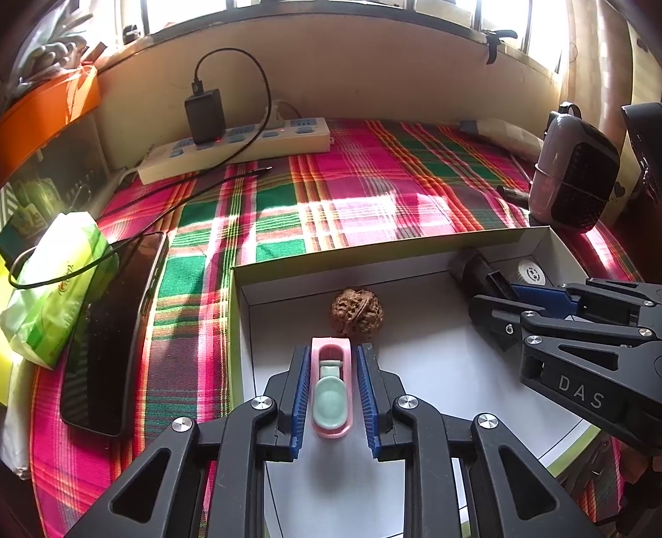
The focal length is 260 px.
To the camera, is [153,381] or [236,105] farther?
[236,105]

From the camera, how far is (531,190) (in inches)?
8.41

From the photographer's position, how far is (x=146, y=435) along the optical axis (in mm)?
96

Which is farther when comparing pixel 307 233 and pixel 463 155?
pixel 463 155

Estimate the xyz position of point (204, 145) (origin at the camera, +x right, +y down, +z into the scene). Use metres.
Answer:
(-0.156, -0.155, 0.273)

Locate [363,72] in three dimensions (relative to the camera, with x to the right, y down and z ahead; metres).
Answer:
(0.050, -0.312, 0.331)

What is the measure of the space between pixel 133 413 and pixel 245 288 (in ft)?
0.343

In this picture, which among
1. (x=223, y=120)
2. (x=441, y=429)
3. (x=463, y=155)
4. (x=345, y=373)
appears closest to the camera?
(x=441, y=429)

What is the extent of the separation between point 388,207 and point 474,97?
1.244 feet

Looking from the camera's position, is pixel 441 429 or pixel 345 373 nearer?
pixel 441 429

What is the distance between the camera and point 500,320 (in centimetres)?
12.0

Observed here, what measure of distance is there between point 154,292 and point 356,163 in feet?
0.766

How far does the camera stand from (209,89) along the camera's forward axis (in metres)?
0.300

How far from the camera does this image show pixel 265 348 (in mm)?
133

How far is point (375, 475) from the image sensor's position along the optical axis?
9.1 centimetres

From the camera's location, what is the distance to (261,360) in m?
0.129

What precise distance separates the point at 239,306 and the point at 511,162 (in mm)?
443

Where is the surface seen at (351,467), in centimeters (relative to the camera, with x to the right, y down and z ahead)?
(0.9, 8.9, 9.4)

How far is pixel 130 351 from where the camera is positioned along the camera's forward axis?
0.119m

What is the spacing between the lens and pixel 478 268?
0.473 feet

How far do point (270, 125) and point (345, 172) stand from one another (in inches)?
4.86

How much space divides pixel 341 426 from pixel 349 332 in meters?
0.046

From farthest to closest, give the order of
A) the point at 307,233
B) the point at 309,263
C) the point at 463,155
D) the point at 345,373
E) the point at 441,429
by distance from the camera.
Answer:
the point at 463,155
the point at 307,233
the point at 309,263
the point at 345,373
the point at 441,429
